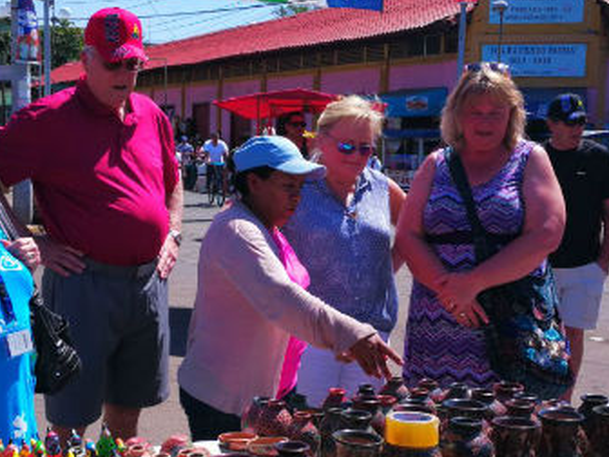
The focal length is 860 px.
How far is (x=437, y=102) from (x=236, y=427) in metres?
21.8

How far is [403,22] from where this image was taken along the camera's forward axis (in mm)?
25020

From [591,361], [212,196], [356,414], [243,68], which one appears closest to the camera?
[356,414]

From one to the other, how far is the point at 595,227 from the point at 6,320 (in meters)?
3.57

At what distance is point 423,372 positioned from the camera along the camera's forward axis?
10.0ft

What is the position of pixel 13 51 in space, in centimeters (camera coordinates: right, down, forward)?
(-369, -224, 1085)

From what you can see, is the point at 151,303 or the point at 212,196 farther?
the point at 212,196

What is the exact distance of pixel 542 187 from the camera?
3.00 m

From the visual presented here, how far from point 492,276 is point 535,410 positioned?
2.38 feet

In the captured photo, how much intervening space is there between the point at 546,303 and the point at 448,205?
1.57 ft

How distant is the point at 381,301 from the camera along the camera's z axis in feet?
10.7

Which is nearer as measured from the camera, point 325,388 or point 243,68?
point 325,388

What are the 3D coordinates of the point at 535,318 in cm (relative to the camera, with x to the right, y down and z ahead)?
(79, 31, 297)

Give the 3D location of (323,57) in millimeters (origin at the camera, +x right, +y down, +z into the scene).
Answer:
(589, -5450, 27837)

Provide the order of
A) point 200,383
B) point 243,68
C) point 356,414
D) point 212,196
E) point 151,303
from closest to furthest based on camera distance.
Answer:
point 356,414 < point 200,383 < point 151,303 < point 212,196 < point 243,68

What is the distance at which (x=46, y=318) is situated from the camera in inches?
92.2

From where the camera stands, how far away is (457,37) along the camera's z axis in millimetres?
23904

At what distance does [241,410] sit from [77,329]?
788 millimetres

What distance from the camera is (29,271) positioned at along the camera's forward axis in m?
2.35

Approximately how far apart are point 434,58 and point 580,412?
895 inches

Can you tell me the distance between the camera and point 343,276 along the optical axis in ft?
10.4

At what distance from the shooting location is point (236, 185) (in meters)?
2.59

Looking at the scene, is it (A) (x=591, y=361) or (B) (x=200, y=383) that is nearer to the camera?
(B) (x=200, y=383)
